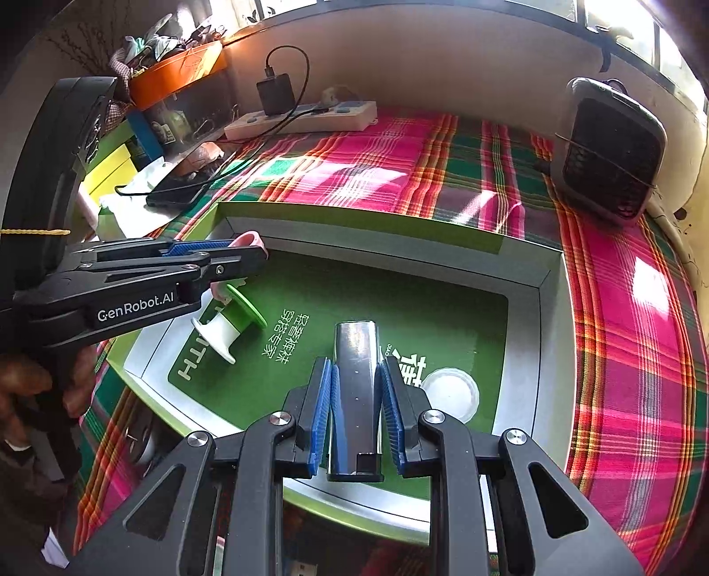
does the camera sit more than 220 mm from the shiny metal case at [355, 390]
[a] Yes
[b] No
=> [b] No
What's the depth of the white round lid at [452, 392] in this frame?
[a] 61 mm
[b] 105 mm
=> [b] 105 mm
Of pixel [472, 352] and pixel [336, 491], which is a longer way from the camera?
[a] pixel [472, 352]
[b] pixel [336, 491]
=> [a] pixel [472, 352]
Pixel [466, 273] — depth?
[a] 110 mm
[b] 156 mm
=> [b] 156 mm
Can you tell if pixel [512, 115] is closer to the camera than pixel [391, 473]?
[a] No
[b] Yes
=> [a] No
What's the as-the-crow-flies distance from the shiny metal case at [355, 390] to the white round lid at [452, 392]?
[a] 42 mm
[b] 180 mm
[c] 87 mm
=> [a] 42 mm
Depth to pixel [146, 395], please.
[a] 106 mm
[b] 169 mm
=> [a] 106 mm
